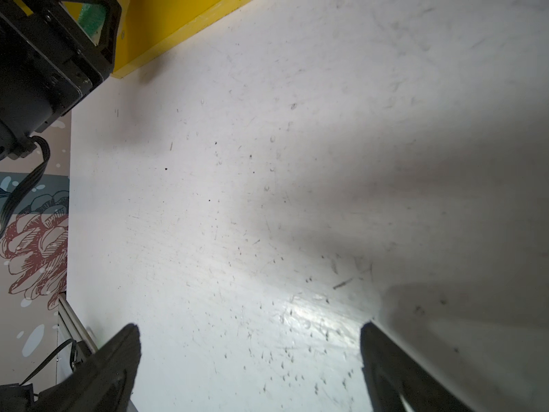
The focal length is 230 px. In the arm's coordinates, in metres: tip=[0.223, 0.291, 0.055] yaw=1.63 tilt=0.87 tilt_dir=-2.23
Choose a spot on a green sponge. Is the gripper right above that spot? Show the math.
Green sponge: at (90, 15)
Spot straight below the gripper: (307, 305)
Offset right in the picture ≈ -0.156 m
Offset up in the picture ≈ 0.201 m
Picture right, in the arm's axes = (cos(yaw), sin(yaw)) = (cos(1.63), sin(1.63)) = (-0.059, 0.998)
Picture up, in the arm's axes = (-sin(yaw), cos(yaw)) = (-0.998, -0.059)
Move = offset right × picture right + offset up × picture up = -0.156 × (-0.059, 0.998) + 0.201 × (-0.998, -0.059) = (-0.191, -0.168) m
New position = tip + move = (0.223, 0.291) + (-0.191, -0.168) = (0.032, 0.123) m
Distance to move = √((-0.191)² + (-0.168)²) = 0.254 m
Lined up (within 0.02 m)? 0.254 ≥ 0.02, so no
